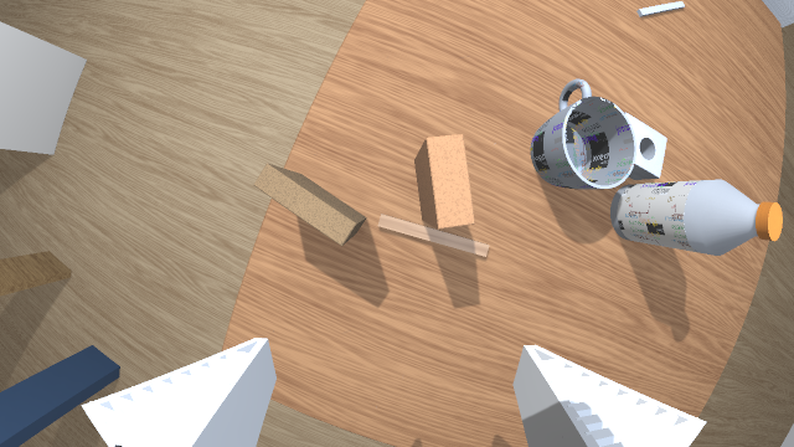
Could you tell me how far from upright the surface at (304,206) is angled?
90°
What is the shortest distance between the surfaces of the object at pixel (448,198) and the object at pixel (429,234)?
0.2 in
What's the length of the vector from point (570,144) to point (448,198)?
8.5 in
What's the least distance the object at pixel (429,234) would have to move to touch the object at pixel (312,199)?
0.5 in
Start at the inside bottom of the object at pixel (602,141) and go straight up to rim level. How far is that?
3.3 in
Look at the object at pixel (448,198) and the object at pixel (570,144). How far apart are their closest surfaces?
3.8 in
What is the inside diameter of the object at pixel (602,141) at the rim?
3.1 in
